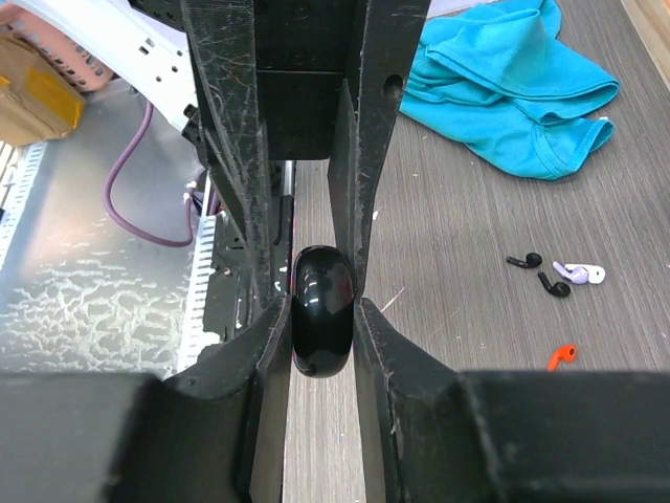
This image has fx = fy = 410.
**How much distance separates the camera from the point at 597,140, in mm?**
421

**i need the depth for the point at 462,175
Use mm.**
466

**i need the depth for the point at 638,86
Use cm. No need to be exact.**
45

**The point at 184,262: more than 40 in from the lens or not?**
nope

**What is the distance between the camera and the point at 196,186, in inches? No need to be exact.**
22

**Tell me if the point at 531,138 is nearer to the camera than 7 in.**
nope

